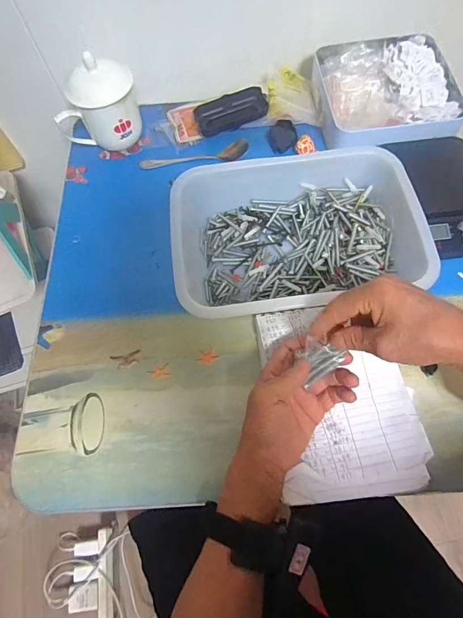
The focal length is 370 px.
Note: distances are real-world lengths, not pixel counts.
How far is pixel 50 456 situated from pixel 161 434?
12.1 cm

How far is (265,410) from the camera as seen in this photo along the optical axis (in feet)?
1.134

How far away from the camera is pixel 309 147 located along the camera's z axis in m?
0.538

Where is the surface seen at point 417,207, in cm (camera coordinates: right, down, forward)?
(21.7, -11.8, 43.0)

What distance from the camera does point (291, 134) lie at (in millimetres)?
550

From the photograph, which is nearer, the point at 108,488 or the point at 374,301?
the point at 374,301

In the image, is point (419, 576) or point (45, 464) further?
point (419, 576)

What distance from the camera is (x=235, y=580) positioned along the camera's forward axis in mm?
309

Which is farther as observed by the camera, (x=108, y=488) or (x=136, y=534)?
(x=136, y=534)

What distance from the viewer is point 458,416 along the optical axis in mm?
397

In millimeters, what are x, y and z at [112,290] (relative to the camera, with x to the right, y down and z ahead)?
(-154, -24, 481)

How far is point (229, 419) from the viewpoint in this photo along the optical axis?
1.341ft

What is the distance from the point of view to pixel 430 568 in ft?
1.438

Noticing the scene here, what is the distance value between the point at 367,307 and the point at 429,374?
0.162 m

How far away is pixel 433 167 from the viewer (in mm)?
521

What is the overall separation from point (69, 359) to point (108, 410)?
0.265 ft

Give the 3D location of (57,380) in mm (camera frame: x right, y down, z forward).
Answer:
(-203, 84, 434)

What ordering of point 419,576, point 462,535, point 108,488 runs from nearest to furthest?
point 108,488
point 419,576
point 462,535

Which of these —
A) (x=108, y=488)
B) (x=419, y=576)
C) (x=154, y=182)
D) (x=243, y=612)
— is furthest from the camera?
(x=154, y=182)

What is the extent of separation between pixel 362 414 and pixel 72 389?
12.94 inches

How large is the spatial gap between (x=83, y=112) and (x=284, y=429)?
48.5cm

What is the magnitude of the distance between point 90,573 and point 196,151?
0.822 metres

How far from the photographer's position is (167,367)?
17.12 inches
